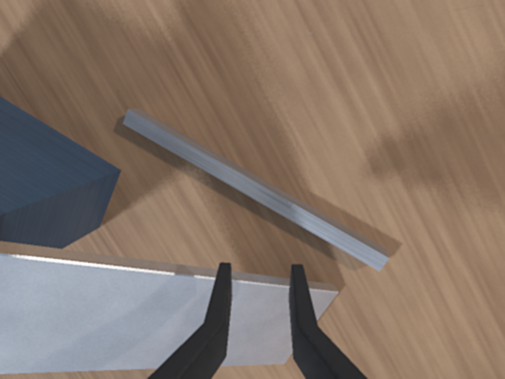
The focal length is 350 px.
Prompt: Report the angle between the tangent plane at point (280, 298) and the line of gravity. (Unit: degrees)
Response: 52

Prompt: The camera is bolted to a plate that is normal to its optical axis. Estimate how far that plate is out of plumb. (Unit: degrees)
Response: 69

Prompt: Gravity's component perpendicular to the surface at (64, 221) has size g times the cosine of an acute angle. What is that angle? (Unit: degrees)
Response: 90

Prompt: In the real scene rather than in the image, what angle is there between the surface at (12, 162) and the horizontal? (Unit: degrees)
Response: 90

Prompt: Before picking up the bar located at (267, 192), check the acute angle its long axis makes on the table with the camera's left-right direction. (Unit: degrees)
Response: 27

